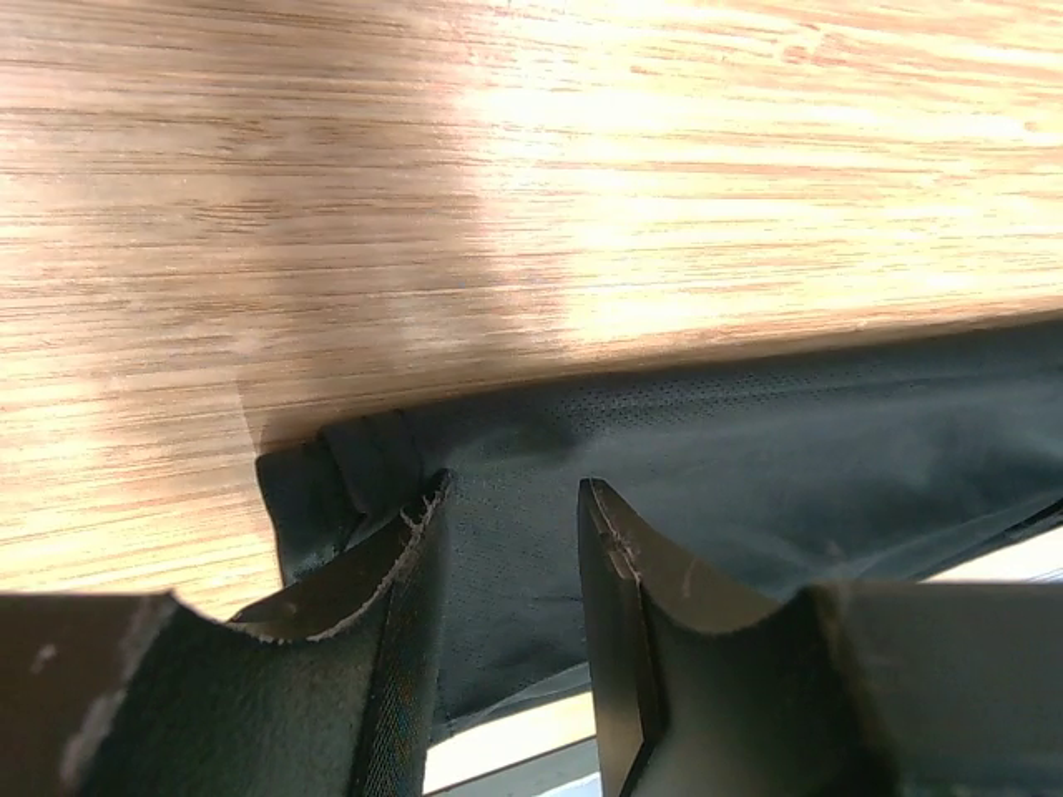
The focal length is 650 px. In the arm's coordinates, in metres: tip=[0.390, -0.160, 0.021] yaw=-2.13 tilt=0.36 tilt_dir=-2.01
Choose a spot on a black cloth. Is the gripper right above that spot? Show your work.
Black cloth: at (899, 460)
Where the gripper would land: (514, 474)
Offset right in the image ≈ 0.139 m
Offset up in the image ≈ -0.054 m, after correcting for the viewing angle (in raw pixels, the point is above the landing spot)
Image right, in the arm's axes = (cos(yaw), sin(yaw)) = (cos(-2.13), sin(-2.13)) = (-0.531, -0.848)
Image up, in the arm's axes = (-sin(yaw), cos(yaw)) = (0.848, -0.531)
Move = offset right * image right + offset up * image up = 0.139 * (-0.531, -0.848) + (-0.054) * (0.848, -0.531) = (-0.120, -0.089) m
New position = tip + move = (0.390, -0.160) + (-0.120, -0.089) = (0.270, -0.249) m
Length of the move = sqrt((-0.120)^2 + (-0.089)^2) = 0.149 m
Lined up (within 0.02 m)? 0.149 >= 0.02, so no
